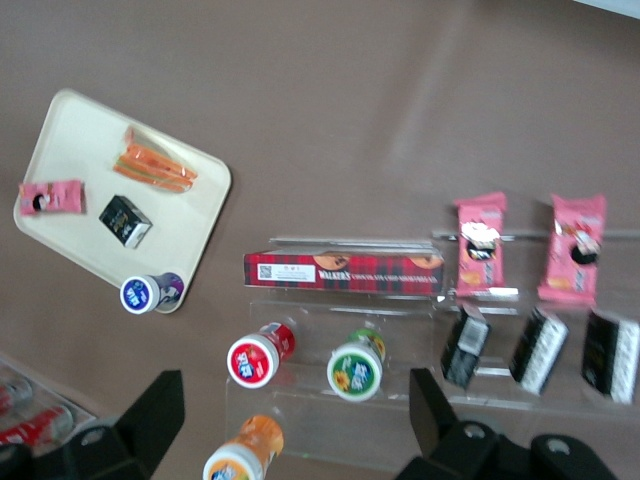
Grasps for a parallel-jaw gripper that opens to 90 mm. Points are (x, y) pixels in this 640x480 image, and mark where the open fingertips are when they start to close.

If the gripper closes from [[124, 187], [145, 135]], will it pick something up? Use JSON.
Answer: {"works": true}

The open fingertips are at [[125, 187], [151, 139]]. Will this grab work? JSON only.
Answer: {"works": true}

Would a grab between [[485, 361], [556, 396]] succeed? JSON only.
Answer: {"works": true}

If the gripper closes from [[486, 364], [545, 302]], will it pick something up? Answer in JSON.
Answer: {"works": false, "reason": "slips"}

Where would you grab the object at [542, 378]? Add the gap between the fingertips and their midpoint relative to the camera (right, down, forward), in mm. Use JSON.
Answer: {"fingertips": [[508, 380], [560, 311]], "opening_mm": 89, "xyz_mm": [218, 110, 397]}

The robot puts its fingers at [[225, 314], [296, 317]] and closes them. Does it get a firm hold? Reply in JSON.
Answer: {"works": false, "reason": "misses"}

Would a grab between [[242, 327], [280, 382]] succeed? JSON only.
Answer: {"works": true}

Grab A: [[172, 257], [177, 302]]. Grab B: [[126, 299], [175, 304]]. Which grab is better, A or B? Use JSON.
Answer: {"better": "B", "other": "misses"}

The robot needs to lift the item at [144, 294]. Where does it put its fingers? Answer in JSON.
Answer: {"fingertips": [[151, 314], [154, 269]]}

